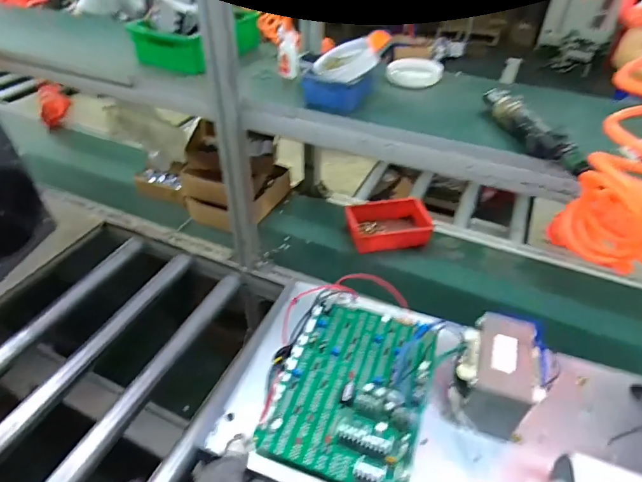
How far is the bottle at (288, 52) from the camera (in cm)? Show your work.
Edge pixels: (288, 29), (288, 79)
Actual size ~ 9.7 cm
Apparent size = 79 - 29 = 50 px
Focal length ~ 420 px
Distance = focal length * actual size / apparent size = 420 * 9.7 / 50 = 81.5 cm
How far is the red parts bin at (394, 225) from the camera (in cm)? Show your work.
Edge pixels: (348, 229), (432, 219)
Actual size ~ 21.5 cm
Apparent size = sqrt((432 - 348)**2 + (229 - 219)**2) = 85 px
Distance = focal length * actual size / apparent size = 420 * 21.5 / 85 = 106.2 cm
